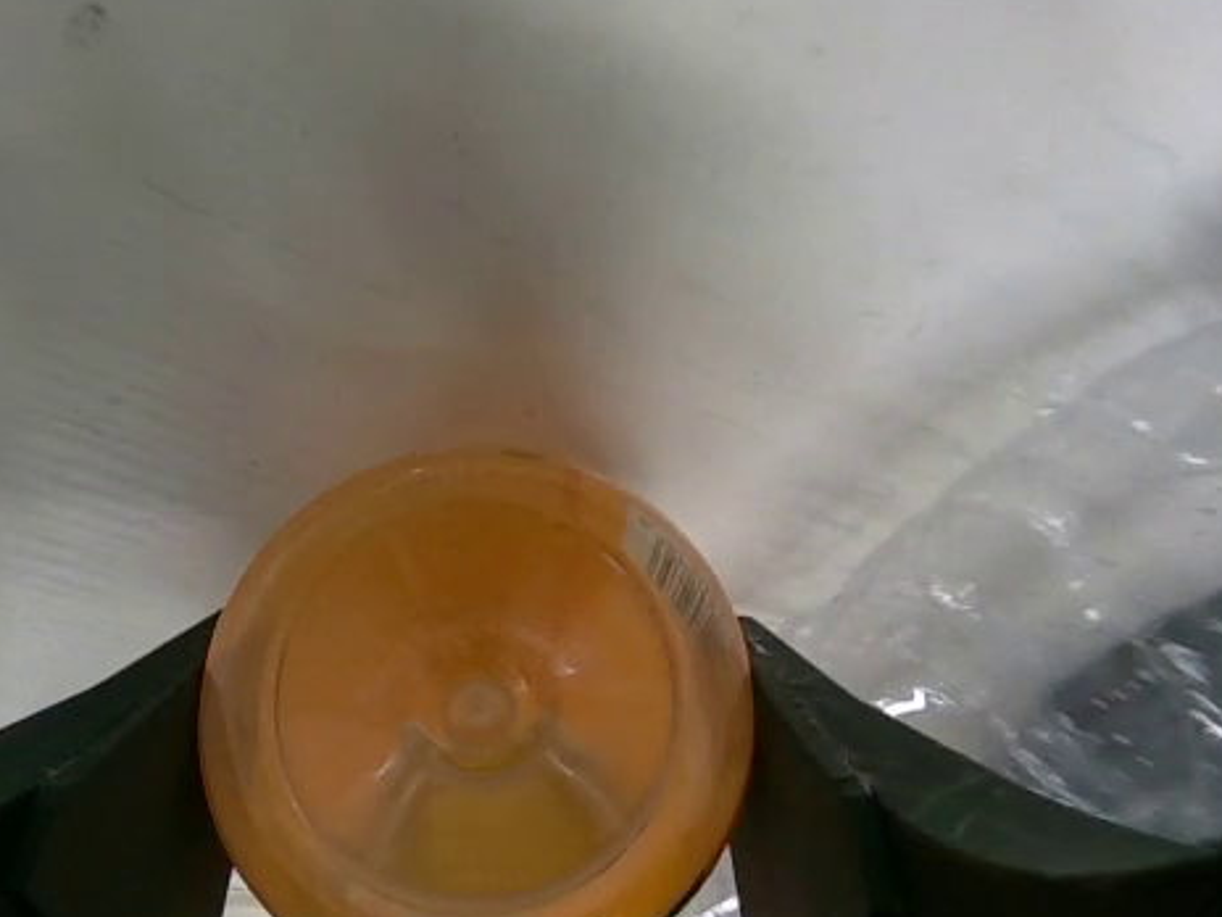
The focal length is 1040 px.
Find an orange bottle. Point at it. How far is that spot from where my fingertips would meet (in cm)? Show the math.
Where the fingertips would meet: pixel (485, 638), depth ≈ 14.9 cm
Orange bottle: pixel (475, 736), depth ≈ 11.7 cm
Ahead = object depth − fingertip depth = 11.7 − 14.9 = -3.2 cm
Right of the fingertips ≈ 0.0 cm
Down from the fingertips ≈ 0.8 cm
Straight-line distance = √(ahead² + right² + down²) = √((-3.2)² + 0.0² + 0.8²) = 3.3 cm
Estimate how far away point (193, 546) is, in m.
0.173
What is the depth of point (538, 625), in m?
0.120
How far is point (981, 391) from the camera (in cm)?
16.0
